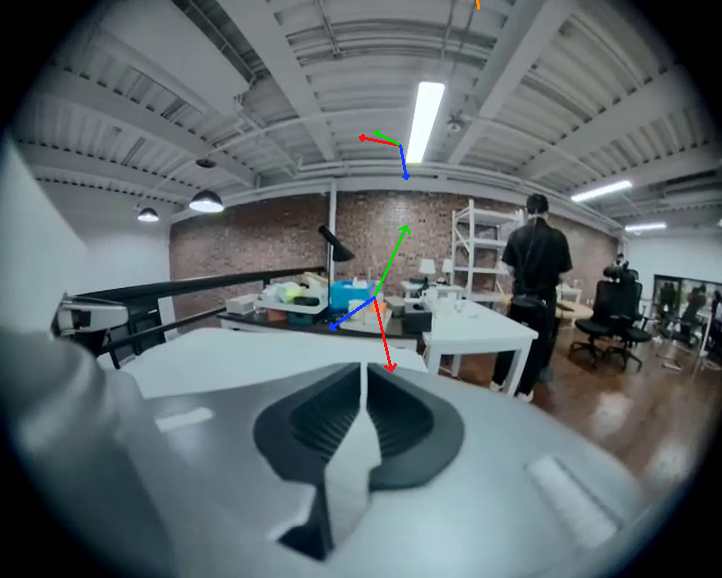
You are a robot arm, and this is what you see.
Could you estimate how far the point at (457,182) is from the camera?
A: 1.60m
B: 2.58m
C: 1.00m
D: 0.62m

B

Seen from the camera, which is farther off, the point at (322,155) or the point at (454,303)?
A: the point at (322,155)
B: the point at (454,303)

A

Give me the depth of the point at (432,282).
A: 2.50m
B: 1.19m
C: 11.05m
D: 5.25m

A

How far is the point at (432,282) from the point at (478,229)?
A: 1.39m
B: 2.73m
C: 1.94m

A

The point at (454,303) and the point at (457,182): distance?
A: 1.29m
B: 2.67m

B

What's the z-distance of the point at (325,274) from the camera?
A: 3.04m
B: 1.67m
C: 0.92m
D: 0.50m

A

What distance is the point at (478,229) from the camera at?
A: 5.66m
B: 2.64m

B

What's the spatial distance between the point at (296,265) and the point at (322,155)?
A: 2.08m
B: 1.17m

A

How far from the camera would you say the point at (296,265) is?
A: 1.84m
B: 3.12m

B

